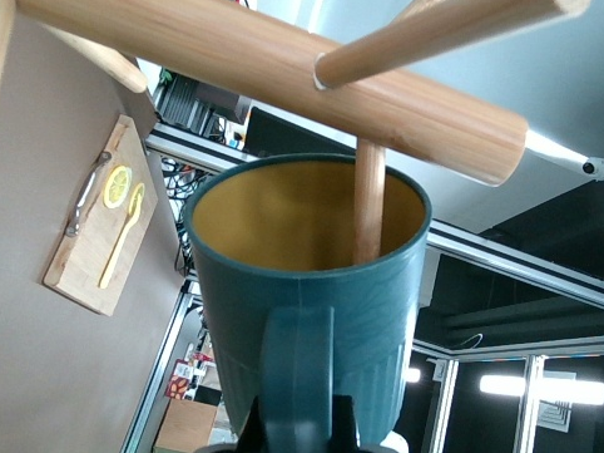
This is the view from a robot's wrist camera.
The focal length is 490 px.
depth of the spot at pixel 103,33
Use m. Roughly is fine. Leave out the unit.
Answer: 0.14
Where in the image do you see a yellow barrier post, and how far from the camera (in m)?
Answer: can't see any yellow barrier post
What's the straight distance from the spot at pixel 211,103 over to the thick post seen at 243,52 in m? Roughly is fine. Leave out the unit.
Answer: 0.75
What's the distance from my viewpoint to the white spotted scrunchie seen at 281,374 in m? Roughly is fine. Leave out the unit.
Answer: not in this picture
